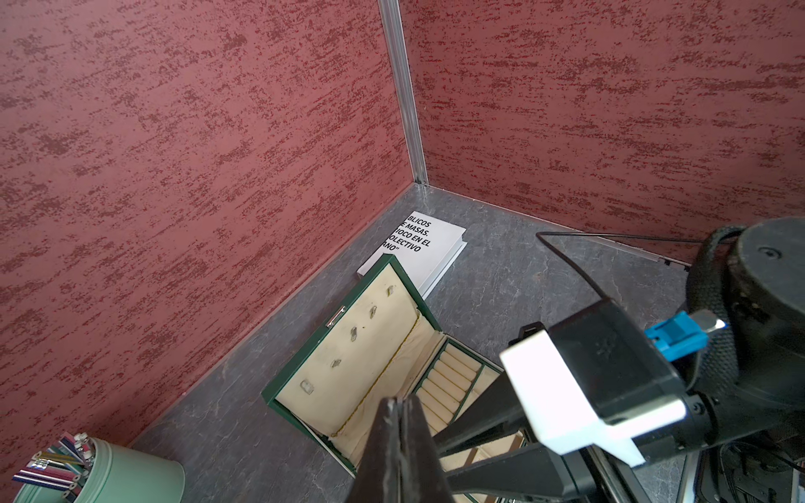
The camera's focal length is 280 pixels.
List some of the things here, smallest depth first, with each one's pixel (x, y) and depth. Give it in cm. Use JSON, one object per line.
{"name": "green cylindrical container", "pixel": [118, 474], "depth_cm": 38.4}
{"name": "green jewelry box", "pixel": [383, 340], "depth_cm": 43.0}
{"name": "white book", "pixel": [425, 246], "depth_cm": 64.7}

